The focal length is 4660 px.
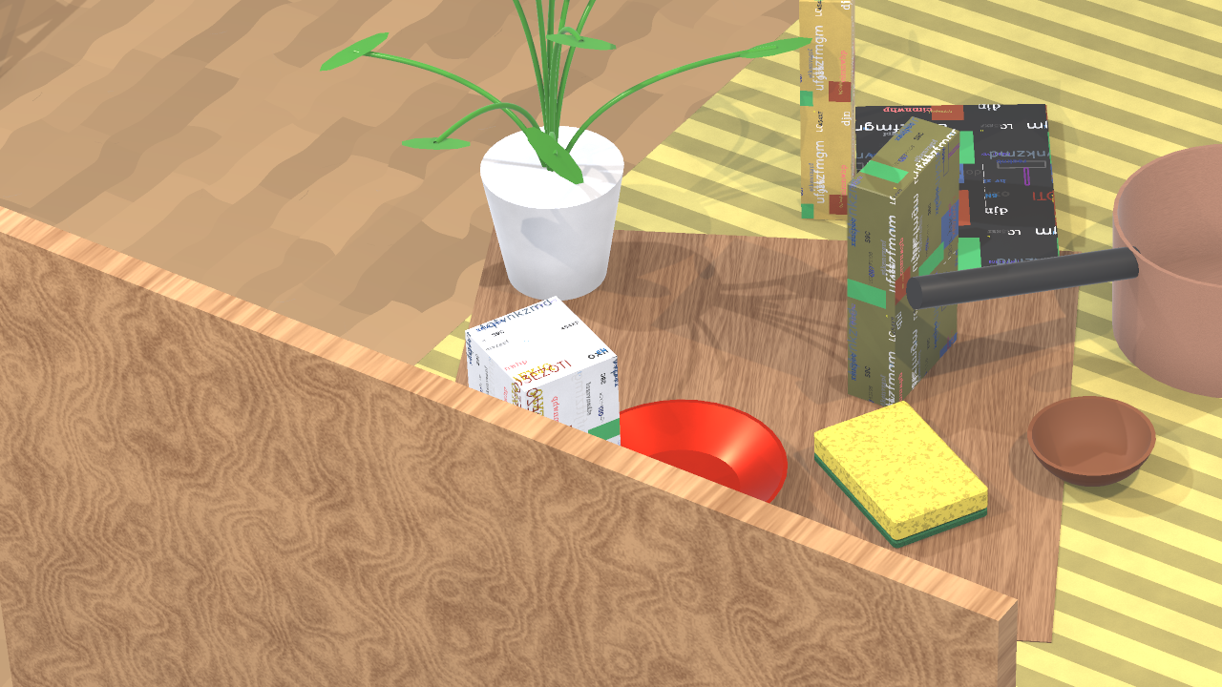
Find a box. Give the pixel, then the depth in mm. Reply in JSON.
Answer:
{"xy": [827, 107], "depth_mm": 3291}

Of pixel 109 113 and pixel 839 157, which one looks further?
pixel 109 113

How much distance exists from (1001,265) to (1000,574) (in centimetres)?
21.8

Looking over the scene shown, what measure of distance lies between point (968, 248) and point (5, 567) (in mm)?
776

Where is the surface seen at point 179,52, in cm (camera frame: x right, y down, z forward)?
(-43.8, -29.5, 472.4)

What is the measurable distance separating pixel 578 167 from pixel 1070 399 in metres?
0.369

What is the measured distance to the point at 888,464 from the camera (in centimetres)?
308.7

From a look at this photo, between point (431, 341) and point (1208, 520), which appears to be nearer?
point (1208, 520)

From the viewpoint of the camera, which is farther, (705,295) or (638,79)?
(638,79)

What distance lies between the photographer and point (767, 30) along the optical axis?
4.722 meters

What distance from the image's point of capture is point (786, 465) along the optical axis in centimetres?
309.3

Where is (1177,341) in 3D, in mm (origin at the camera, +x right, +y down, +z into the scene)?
(384, -2, 3156)

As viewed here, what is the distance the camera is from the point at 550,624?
8.572 feet

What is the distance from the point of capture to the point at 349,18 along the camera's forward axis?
15.631 feet

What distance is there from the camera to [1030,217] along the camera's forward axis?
3321mm

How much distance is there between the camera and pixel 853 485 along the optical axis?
3.084 m

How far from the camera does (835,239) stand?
3332 millimetres

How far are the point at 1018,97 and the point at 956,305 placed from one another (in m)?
0.307
